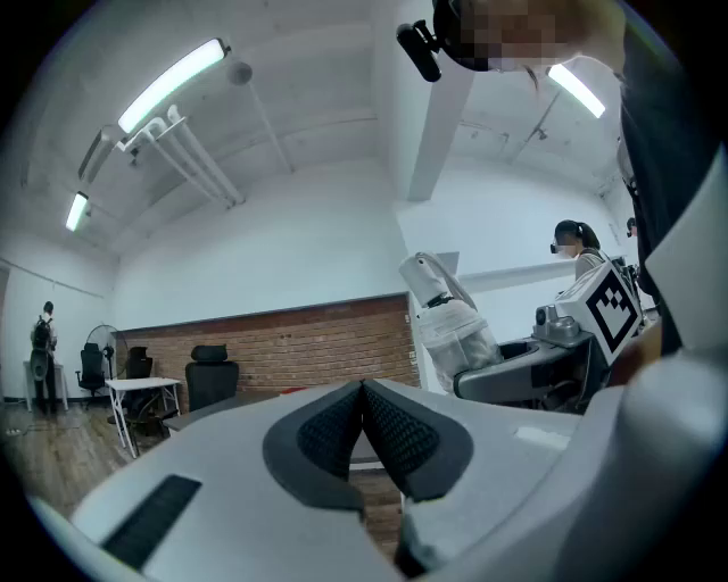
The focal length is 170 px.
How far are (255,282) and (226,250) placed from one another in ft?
2.075

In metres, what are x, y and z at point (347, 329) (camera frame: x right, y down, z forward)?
(-0.127, 0.321, 1.471)

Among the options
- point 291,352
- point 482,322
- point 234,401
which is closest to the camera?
point 482,322

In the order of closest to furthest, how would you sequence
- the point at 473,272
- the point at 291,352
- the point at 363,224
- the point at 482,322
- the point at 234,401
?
1. the point at 482,322
2. the point at 234,401
3. the point at 473,272
4. the point at 291,352
5. the point at 363,224

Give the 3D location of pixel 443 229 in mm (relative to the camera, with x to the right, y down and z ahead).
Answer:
(650, -509, 1265)

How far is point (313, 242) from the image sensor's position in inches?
60.71

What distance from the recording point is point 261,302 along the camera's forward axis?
143.6 cm

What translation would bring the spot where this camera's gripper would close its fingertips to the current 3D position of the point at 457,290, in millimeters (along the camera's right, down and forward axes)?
(95, -55, 62)

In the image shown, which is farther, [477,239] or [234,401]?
[477,239]

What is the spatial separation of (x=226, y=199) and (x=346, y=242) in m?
1.709

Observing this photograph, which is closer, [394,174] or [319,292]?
[319,292]

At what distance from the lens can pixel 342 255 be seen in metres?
1.490

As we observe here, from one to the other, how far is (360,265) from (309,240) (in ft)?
1.800

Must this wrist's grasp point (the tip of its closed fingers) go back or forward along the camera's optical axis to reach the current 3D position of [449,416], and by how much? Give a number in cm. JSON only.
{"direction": "back", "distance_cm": 5.3}

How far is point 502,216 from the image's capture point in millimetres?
1437

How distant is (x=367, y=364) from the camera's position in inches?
54.59

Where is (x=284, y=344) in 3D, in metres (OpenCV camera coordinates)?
(-0.708, 0.486, 1.470)

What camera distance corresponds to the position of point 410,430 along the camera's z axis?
2.47 inches

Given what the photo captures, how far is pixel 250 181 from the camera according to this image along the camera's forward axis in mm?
1836

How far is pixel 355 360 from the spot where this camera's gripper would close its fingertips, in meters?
1.397

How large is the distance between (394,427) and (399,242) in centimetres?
145.9

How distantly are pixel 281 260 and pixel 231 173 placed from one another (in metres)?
1.540

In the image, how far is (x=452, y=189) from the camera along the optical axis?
4.834 ft

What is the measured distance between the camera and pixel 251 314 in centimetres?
143.9

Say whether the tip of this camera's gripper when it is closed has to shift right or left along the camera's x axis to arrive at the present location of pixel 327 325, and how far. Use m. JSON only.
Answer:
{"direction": "left", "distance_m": 0.318}

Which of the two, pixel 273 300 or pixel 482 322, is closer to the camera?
pixel 482 322

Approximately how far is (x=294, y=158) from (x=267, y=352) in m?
2.200
